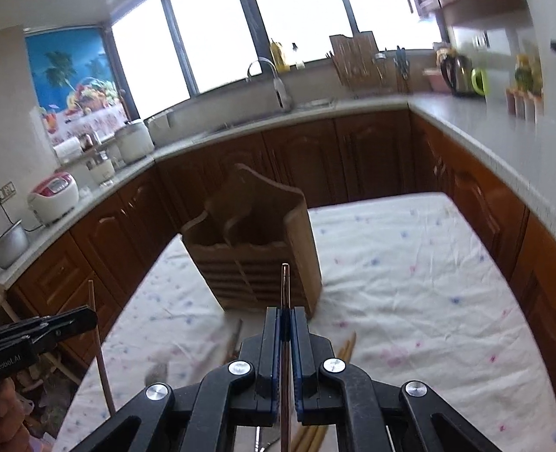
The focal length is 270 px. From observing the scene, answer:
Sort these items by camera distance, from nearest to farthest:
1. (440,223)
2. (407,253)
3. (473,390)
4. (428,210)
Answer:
(473,390) → (407,253) → (440,223) → (428,210)

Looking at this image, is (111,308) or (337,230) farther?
(111,308)

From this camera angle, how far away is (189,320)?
14.88 inches

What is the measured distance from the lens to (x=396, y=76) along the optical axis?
1.275 m

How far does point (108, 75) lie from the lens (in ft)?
5.787

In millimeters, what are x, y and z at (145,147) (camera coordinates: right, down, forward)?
(-959, -579, 1719)

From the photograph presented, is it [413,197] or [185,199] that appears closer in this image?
[413,197]

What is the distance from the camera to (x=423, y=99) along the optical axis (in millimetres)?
985

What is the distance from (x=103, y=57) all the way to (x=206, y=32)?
1.007 m

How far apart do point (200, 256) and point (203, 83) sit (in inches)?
79.27

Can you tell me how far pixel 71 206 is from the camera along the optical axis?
3.500 ft

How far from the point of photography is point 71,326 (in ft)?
0.494

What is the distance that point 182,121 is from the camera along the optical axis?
1894 millimetres

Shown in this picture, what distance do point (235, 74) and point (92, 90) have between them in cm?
122.2

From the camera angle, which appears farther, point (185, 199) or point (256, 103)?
point (256, 103)

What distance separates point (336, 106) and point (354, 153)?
0.269m

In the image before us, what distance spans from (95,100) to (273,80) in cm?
148.0

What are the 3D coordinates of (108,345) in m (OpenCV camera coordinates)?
(-0.297, 0.202, 0.365)

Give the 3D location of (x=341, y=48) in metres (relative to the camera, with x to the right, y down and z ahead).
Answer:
(0.358, -1.033, 1.279)

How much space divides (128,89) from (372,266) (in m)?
2.537

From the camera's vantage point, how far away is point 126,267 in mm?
1223

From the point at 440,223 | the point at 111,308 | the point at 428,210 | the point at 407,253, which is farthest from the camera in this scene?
the point at 111,308

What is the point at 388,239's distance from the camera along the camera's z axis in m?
0.410
